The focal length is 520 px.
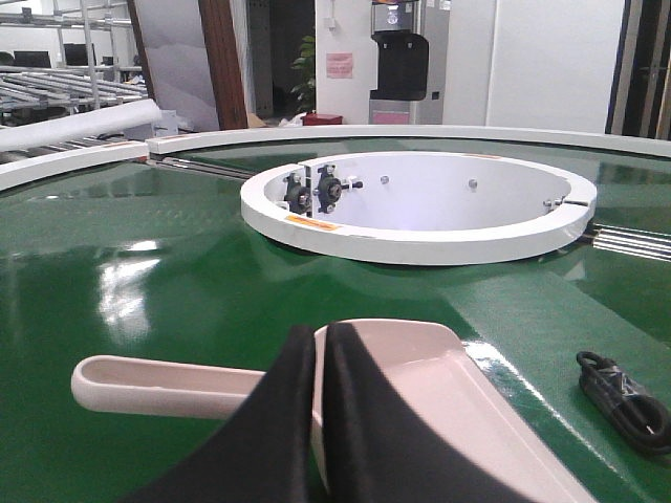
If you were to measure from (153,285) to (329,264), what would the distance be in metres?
0.210

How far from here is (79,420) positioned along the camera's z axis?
378mm

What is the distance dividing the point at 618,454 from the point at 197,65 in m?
1.927

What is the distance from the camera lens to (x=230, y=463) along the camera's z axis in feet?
0.214

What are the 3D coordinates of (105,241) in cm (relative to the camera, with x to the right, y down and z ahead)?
(-30.5, 2.0, 73.7)

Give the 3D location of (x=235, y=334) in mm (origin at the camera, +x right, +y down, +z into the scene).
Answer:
(-81, 101, 489)

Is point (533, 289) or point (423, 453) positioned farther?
point (533, 289)

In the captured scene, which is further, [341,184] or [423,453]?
[341,184]

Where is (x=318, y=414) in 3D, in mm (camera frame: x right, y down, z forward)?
(-1, 38, 105)

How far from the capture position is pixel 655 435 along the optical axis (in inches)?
13.27

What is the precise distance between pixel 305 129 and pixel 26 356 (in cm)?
133.4

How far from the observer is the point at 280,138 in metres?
1.665

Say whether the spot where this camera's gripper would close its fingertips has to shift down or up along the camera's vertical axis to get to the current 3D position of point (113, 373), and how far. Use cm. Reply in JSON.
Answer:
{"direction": "down", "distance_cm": 4.9}

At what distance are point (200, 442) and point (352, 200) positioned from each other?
2.791ft

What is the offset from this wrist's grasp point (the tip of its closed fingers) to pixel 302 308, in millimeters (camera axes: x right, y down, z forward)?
(-20, 55, 418)

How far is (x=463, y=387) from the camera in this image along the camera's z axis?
40.6 cm

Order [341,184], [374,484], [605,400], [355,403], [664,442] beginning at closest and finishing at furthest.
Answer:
[374,484] → [355,403] → [664,442] → [605,400] → [341,184]

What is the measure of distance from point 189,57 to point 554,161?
138.1 centimetres

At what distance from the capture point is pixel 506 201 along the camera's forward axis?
107.9cm

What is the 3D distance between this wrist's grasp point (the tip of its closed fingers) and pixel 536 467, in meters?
0.275

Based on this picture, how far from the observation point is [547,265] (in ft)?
2.110

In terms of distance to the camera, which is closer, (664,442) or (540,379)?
(664,442)

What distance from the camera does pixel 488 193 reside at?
112.2 cm

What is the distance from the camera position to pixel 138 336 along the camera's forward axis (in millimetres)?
487

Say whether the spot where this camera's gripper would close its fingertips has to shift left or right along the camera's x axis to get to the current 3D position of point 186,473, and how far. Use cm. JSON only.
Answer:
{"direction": "left", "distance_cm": 1.7}

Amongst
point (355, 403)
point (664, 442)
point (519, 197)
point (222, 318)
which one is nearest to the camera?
point (355, 403)

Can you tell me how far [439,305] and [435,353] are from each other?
110 mm
